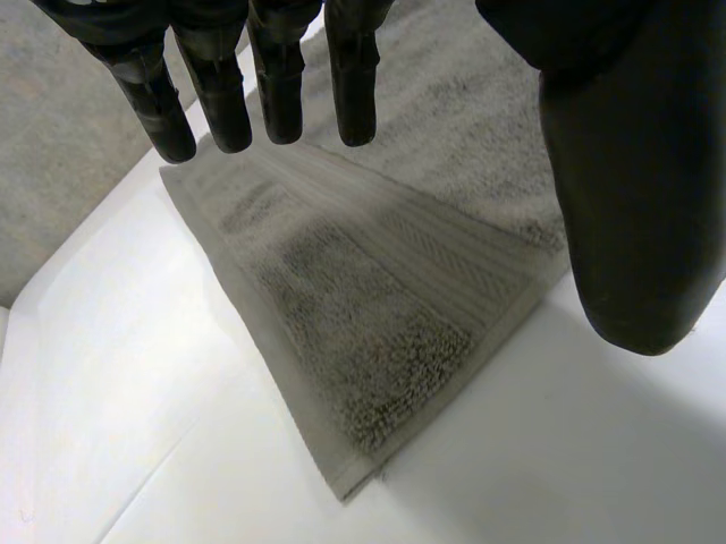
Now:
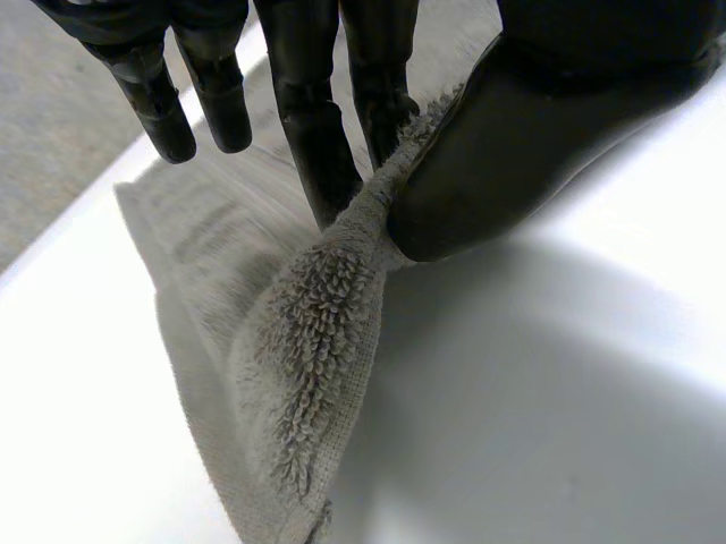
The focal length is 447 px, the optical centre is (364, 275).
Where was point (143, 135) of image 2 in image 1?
hidden
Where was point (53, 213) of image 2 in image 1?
[97, 197]
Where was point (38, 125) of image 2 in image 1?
[82, 115]
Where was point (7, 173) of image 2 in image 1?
[56, 161]
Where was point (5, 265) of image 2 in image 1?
[56, 246]
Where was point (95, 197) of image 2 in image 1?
[136, 182]
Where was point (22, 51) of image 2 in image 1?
[67, 46]
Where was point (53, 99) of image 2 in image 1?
[95, 90]
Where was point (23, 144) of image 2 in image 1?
[69, 133]
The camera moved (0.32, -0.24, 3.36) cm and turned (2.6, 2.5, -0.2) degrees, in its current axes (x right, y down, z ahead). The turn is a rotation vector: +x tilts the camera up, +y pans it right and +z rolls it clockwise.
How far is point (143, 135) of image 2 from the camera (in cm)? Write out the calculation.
Match in image 1: hidden, so can't triangulate
Estimated depth ≈ 60.8 cm
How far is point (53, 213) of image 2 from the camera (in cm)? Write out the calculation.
Match in image 1: (97, 197)
Lens distortion: small
Without the rotation = (97, 197) rotated by (-2.6, -2.5, 0.2) degrees = (72, 215)
Parallax in x = 72 - 53 = 19 px
Pixels from centre = 72 - 364 = -292 px
Depth = (focal length × move right - pixels from centre × move ahead) / parallax = (447 × 0.32 - (-292) × 3.36) / 19 = (143.04 - (-981.12)) / 19 = 1124.16 / 19 = 59.2 cm
